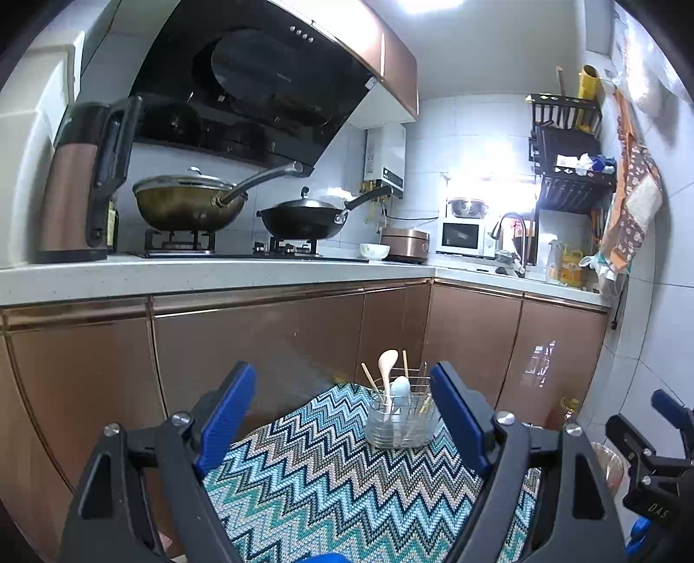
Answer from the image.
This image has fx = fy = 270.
For the pale spoon seen at column 387, row 361 and the white speckled counter seen at column 216, row 270, whose distance to the camera is larger?
Options: the white speckled counter | the pale spoon
the pale spoon
What's the range from the camera to the point at column 136, row 354?
Options: 60.2 centimeters | 121.7 centimeters | 246.1 centimeters | 29.8 centimeters
29.8 centimeters
How far away does the smooth light blue utensil seen at column 399, row 387 sit from the point where this was shot?
Options: 26.0 centimeters | 44.0 centimeters | 15.3 centimeters
44.0 centimeters
the camera and the point at column 345, row 294 less than 40 centimeters apart?
Options: No | Yes
No
